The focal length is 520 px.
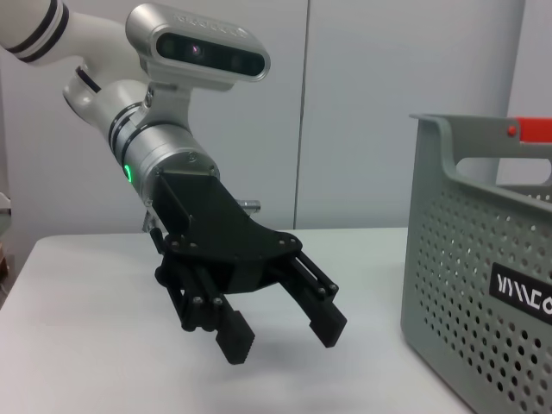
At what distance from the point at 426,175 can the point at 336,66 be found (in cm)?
43.1

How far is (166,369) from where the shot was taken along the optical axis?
15.66 inches

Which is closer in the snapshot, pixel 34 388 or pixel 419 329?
pixel 34 388

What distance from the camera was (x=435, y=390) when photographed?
1.300 ft

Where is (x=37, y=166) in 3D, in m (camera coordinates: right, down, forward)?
(-0.342, -0.059, 0.740)

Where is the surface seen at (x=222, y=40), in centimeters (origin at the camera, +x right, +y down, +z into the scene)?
(-3.9, -11.3, 35.2)

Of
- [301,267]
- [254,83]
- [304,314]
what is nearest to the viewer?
[301,267]

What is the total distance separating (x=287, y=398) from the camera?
36.9 centimetres

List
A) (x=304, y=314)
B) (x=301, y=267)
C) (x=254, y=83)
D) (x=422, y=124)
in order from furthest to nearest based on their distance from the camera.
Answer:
(x=254, y=83)
(x=304, y=314)
(x=422, y=124)
(x=301, y=267)

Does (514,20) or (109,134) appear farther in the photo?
(514,20)

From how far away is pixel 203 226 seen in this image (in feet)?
1.069

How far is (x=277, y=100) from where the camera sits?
0.789 meters

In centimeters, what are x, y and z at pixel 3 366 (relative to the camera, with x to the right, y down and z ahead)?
(-20.4, 11.6, 38.6)

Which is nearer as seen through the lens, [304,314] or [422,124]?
[422,124]

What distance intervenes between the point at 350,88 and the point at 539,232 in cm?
55.1

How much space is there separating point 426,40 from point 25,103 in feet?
1.942

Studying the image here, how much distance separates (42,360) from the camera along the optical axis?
1.314 feet

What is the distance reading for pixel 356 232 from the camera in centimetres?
79.6

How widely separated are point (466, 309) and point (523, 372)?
2.42 inches

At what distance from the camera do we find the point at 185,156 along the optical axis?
379mm

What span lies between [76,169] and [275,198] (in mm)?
297

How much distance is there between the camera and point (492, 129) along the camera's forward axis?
0.484m

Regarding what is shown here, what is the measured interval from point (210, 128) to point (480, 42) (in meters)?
0.447
